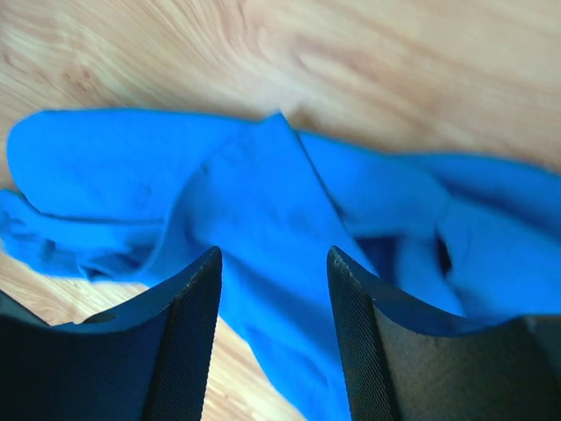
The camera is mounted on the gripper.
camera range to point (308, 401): 0.24 meters
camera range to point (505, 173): 0.16 meters
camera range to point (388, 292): 0.09 meters
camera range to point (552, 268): 0.15 meters
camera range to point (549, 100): 0.16 meters
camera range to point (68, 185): 0.21 meters
